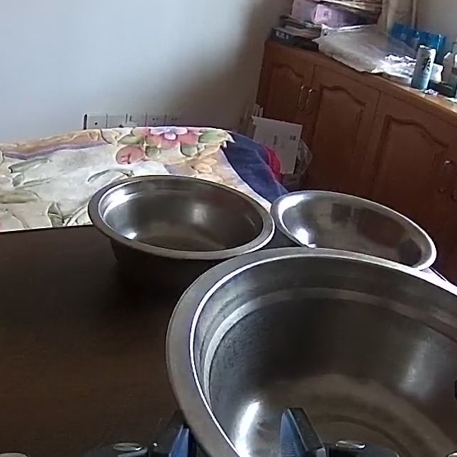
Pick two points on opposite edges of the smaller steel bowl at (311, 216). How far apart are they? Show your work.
Physical size ≈ 13.6 cm
Edge pixels: (271, 209), (433, 242)
Apparent size = √((433 − 271)² + (242 − 209)²) = 165 px
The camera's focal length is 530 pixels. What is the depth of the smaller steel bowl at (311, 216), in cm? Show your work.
Distance from the camera = focal length × physical size ÷ apparent size = 530 × 13.6 ÷ 165 = 43.7 cm
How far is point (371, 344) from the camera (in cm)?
23.7
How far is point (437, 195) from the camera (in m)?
1.471
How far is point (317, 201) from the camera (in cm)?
44.0
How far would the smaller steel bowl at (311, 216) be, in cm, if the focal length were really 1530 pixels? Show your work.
Distance from the camera = focal length × physical size ÷ apparent size = 1530 × 13.6 ÷ 165 = 126.1 cm
